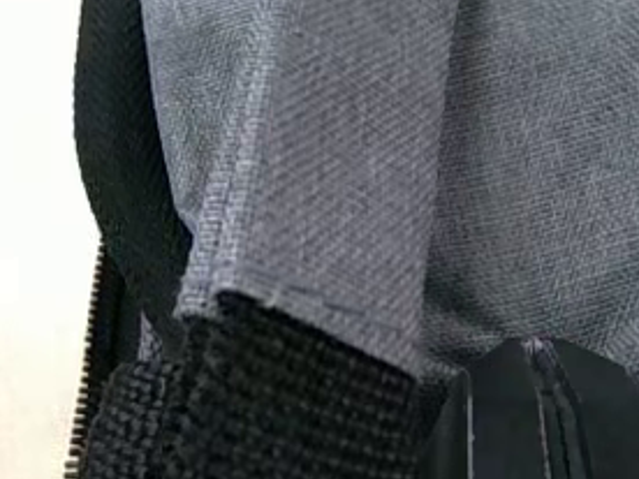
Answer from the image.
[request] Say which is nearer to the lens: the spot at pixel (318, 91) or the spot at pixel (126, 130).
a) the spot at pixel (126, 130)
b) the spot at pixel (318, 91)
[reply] b)
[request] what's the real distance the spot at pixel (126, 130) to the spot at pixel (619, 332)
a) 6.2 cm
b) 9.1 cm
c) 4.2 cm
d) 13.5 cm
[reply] a)
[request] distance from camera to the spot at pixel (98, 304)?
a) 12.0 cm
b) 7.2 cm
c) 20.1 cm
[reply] a)
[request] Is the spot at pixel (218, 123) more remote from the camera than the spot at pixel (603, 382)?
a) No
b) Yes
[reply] b)
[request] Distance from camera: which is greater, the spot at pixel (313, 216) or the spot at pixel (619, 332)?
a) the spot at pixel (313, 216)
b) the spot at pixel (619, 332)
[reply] b)
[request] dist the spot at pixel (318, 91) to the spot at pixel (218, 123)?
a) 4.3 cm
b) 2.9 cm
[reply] b)
